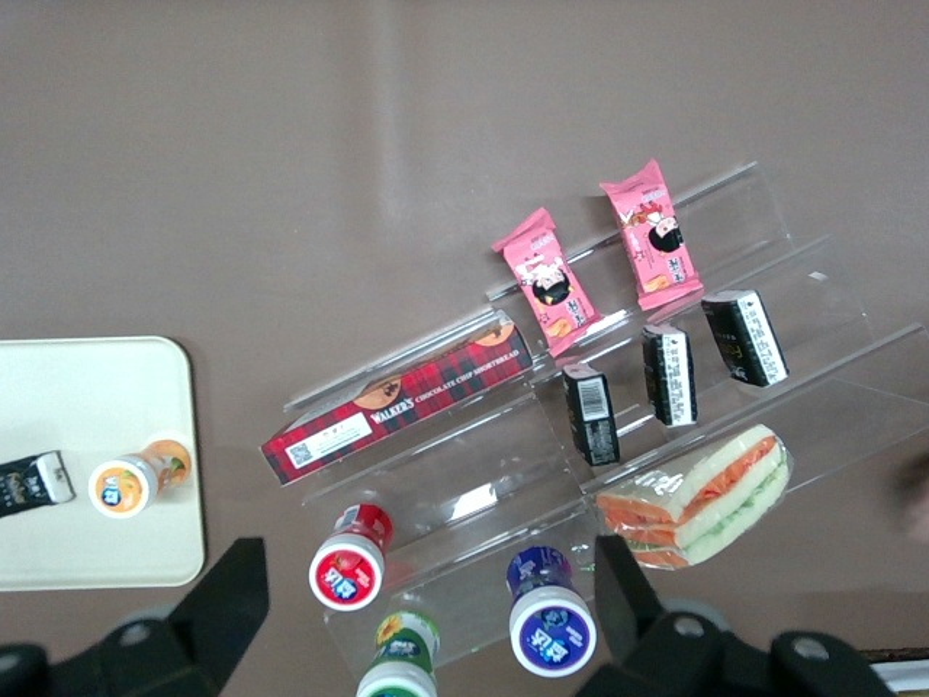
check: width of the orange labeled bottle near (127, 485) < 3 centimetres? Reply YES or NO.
NO
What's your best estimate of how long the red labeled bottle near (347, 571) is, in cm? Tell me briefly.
It measures roughly 9.3 centimetres.
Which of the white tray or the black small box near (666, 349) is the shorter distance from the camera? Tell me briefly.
It looks like the black small box is nearer.
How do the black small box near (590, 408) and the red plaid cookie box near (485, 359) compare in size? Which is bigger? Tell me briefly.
I think the red plaid cookie box.
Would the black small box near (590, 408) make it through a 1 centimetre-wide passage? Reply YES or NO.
NO
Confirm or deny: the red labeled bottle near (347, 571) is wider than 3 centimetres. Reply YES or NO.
YES
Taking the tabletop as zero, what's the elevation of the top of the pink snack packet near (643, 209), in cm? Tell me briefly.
It reaches 6.8 centimetres.
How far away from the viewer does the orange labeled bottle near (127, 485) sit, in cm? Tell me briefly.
50.0 centimetres or so.
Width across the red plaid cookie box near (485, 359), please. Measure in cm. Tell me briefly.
roughly 4.1 centimetres
